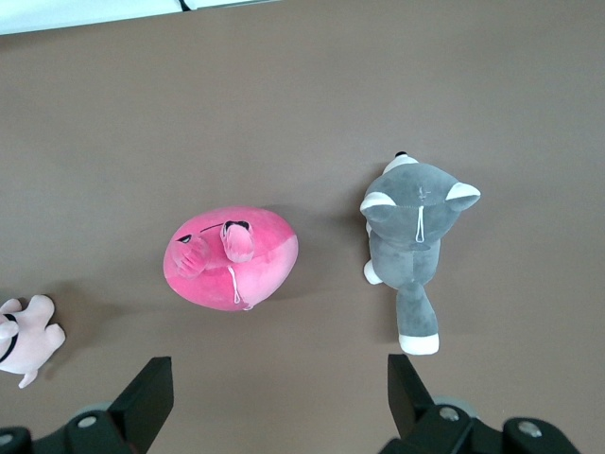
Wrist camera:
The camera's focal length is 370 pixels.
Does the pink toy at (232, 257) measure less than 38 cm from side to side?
Yes.
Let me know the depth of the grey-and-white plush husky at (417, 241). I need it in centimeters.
45.2 cm.
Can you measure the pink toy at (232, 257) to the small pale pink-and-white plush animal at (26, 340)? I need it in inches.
15.7 in.
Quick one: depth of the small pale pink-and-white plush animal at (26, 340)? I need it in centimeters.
55.8 cm.
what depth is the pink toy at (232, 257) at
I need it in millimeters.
418 mm.
